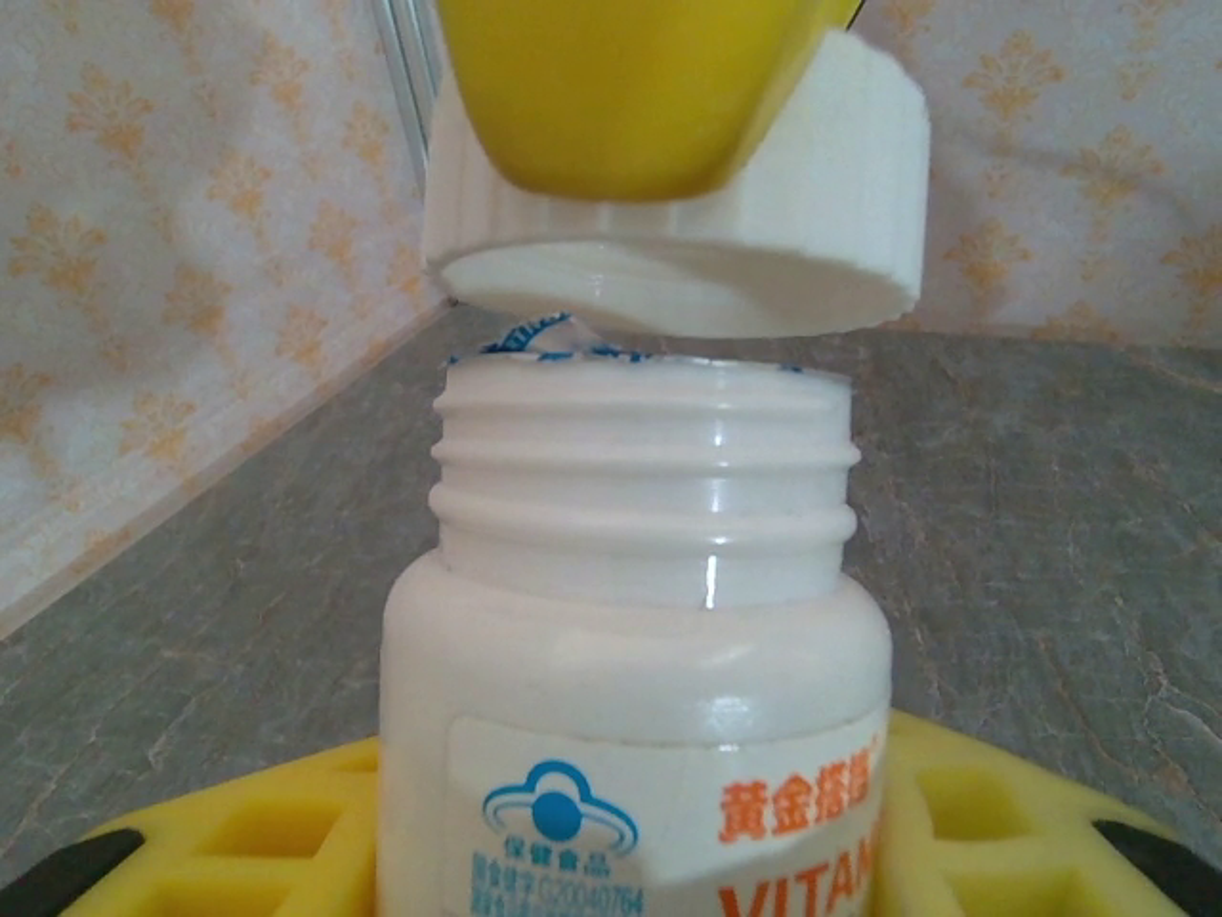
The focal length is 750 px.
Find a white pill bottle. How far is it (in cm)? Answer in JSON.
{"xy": [642, 631], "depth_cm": 5.4}
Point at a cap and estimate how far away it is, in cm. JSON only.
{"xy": [688, 211], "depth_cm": 4.5}
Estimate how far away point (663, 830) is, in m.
0.052
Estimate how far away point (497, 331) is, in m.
0.661
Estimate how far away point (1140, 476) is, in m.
0.387
